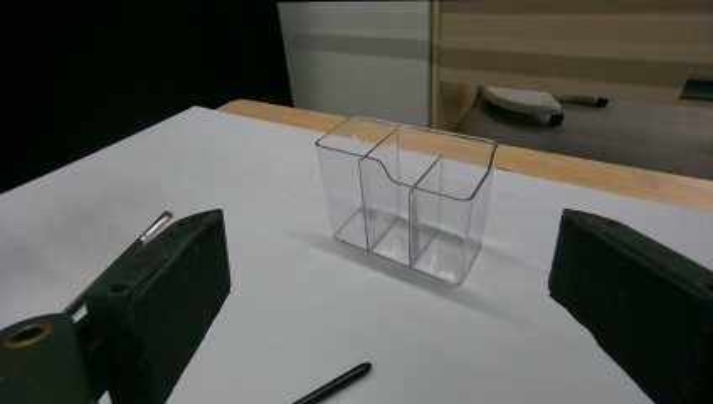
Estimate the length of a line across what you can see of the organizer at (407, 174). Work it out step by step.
Physical size ≈ 11.3 cm
Opposite edges: (387, 259), (410, 126)
Apparent size = √((410 - 387)² + (259 - 126)²) = 135 px
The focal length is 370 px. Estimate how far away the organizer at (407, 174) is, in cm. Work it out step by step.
Distance = focal length × physical size / apparent size = 370 × 11.3 / 135 = 31.0 cm
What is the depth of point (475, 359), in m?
0.238
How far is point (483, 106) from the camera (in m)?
1.961
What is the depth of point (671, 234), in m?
0.307
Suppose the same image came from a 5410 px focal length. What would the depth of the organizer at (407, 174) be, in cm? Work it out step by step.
Distance = focal length × physical size / apparent size = 5410 × 11.3 / 135 = 452.8 cm
